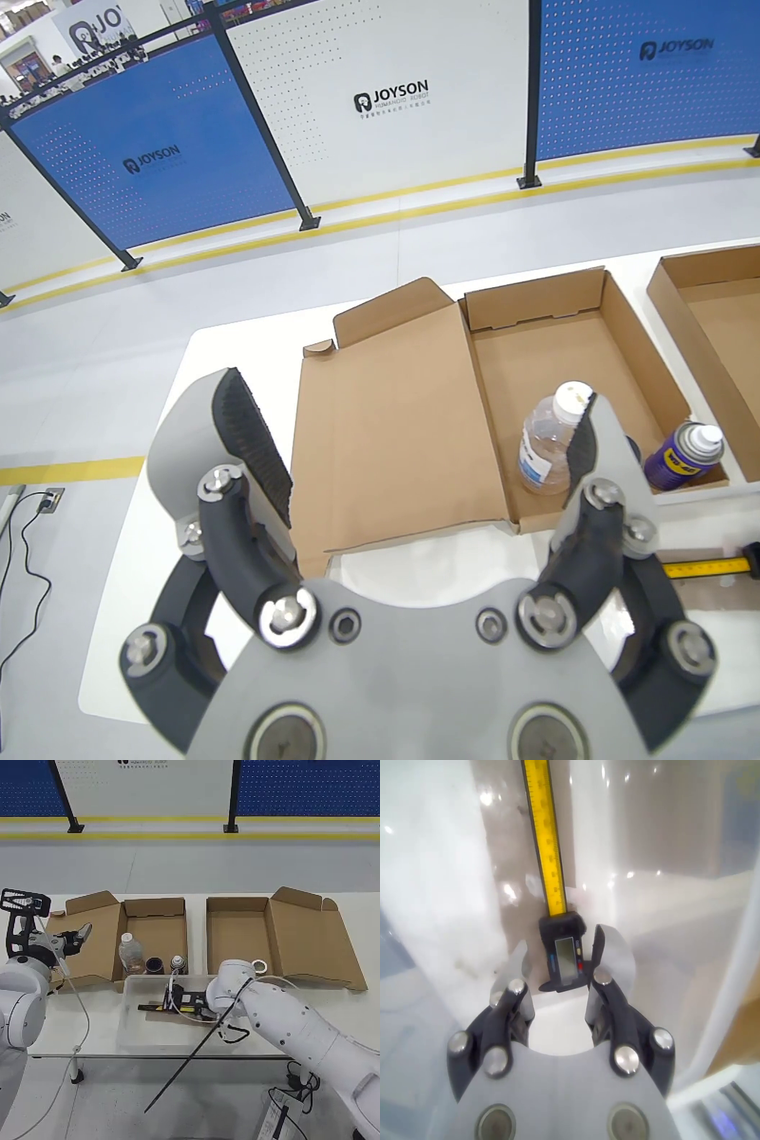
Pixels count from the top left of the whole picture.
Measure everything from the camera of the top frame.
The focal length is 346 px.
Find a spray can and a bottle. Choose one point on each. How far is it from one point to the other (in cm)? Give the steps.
Spray can: pixel (686, 453), depth ~ 31.2 cm
Bottle: pixel (545, 446), depth ~ 30.9 cm
Difference in the image plane ~ 13.6 cm
Depth difference = 31.2 - 30.9 = 0.3 cm
Straight-line distance = sqrt(difference in the image plane**2 + depth difference**2) = sqrt(13.6**2 + 0.3**2) = 13.6 cm
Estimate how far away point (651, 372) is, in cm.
41.9
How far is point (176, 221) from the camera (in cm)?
230.0
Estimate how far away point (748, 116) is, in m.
1.891
